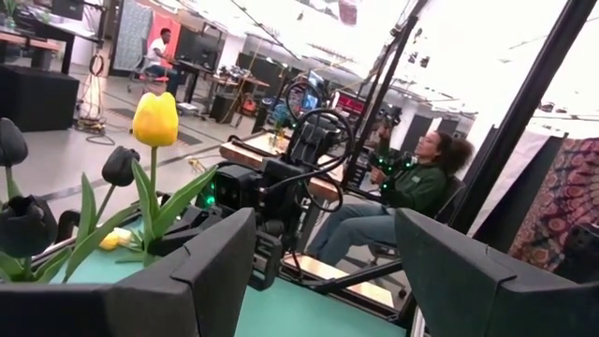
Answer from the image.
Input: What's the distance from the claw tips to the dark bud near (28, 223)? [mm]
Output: 216 mm
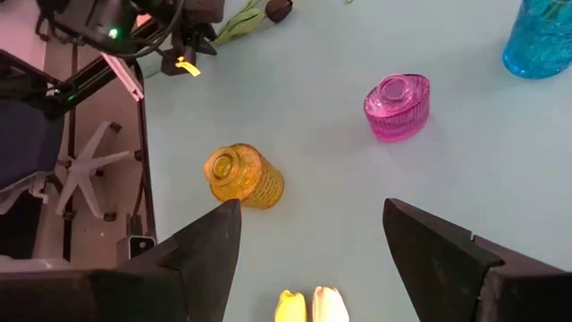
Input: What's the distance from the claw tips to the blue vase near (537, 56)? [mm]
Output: 315 mm
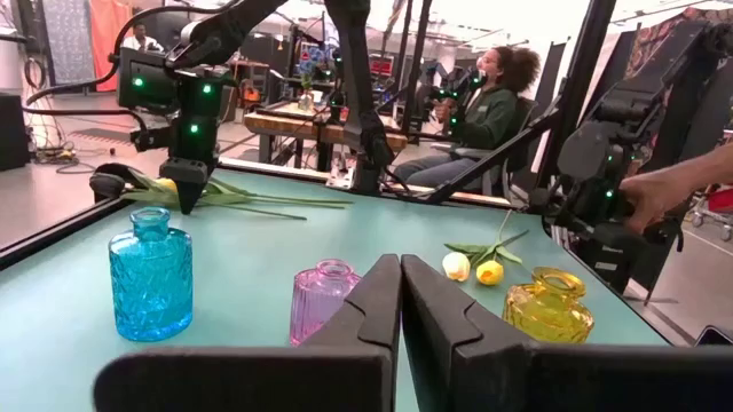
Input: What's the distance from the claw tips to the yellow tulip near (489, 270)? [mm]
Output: 413 mm
